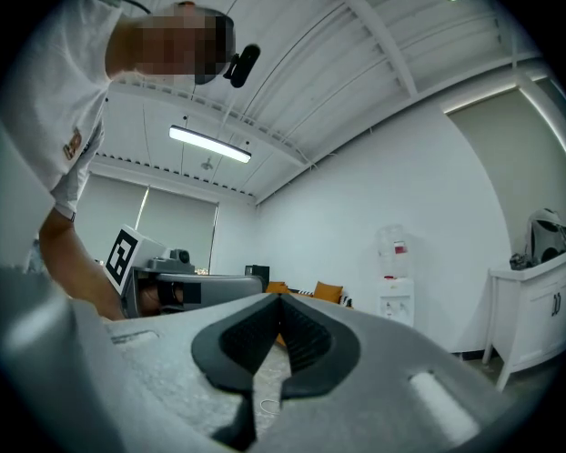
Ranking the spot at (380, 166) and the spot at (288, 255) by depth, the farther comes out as the spot at (288, 255).
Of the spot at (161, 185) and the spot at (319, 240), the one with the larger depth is the spot at (161, 185).
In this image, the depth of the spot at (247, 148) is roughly 2.2 meters.
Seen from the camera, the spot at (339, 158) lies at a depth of 2.0 meters.
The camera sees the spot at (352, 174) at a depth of 1.7 meters.
